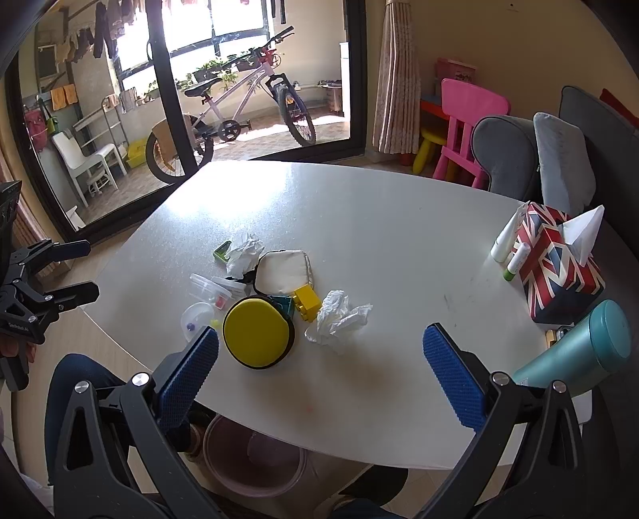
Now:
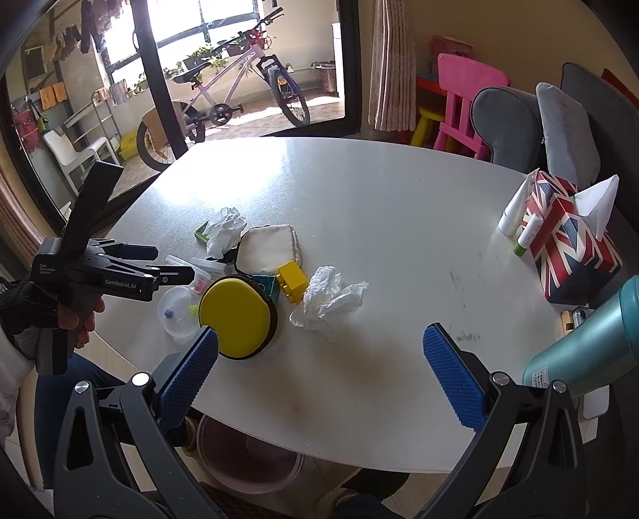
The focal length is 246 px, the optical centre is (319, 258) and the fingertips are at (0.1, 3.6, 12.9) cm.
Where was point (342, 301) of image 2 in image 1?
[350, 320]
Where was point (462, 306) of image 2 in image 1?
[455, 323]
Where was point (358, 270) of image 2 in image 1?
[362, 292]
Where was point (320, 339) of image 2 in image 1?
[330, 353]
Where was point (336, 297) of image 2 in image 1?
[345, 317]
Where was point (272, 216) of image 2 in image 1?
[286, 241]
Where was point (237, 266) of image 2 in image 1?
[256, 286]
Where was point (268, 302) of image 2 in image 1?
[288, 320]
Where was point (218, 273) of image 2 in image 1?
[238, 292]
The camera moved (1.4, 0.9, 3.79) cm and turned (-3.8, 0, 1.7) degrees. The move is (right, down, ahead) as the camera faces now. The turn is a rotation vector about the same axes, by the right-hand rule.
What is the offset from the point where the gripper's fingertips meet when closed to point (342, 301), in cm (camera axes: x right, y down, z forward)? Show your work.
Same point in image 1: (350, 320)
Lens distortion: small
Corrected for the turn = (350, 320) rotated by (3.8, 0, -1.7) degrees = (351, 302)
Disparity in x = 351 - 342 = 9 px, too small to triangulate
Depth by eye ≈ 21.8 cm
Right of the camera = (x - centre x) * depth / focal length = (342 - 319) * 21.8 / 246 = 2.0 cm
Down from the camera = (y - centre y) * depth / focal length = (301 - 258) * 21.8 / 246 = 3.8 cm
Offset = (right, down, depth) - fingertips = (2.0, 3.8, 21.8) - (0.1, 3.6, 12.9) = (1.9, 0.2, 8.9) cm
Between the fingers? no
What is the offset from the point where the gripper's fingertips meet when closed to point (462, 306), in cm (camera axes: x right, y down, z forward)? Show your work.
Same point in image 1: (455, 323)
Lens distortion: too large to triangulate
Depth by eye ≈ 23.2 cm
Right of the camera ≈ 15.6 cm
Down from the camera ≈ 5.1 cm
Offset = (right, down, depth) - fingertips = (15.6, 5.1, 23.2) - (0.1, 3.6, 12.9) = (15.5, 1.5, 10.3) cm
Between the fingers? no
